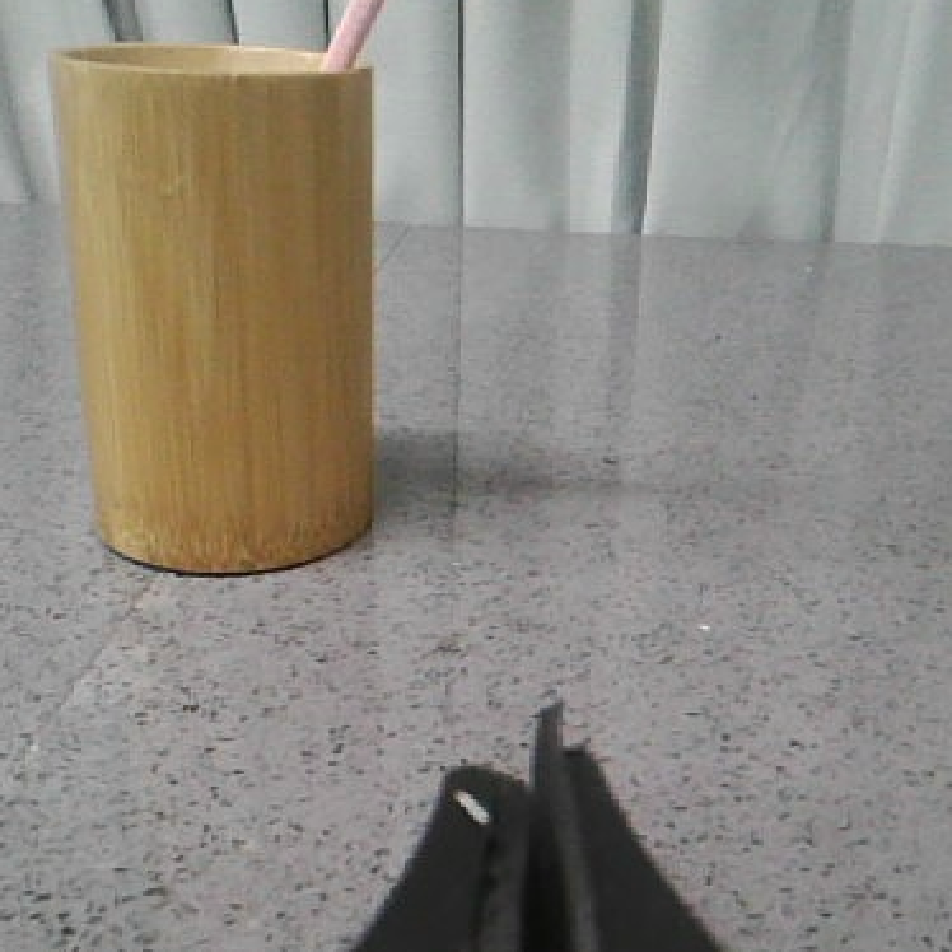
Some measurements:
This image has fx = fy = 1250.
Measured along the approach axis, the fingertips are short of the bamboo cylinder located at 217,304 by 0.213 m.
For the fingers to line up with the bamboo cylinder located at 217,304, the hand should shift 0.075 m to the left.
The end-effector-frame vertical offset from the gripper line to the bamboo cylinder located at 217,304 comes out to 0.010 m up.
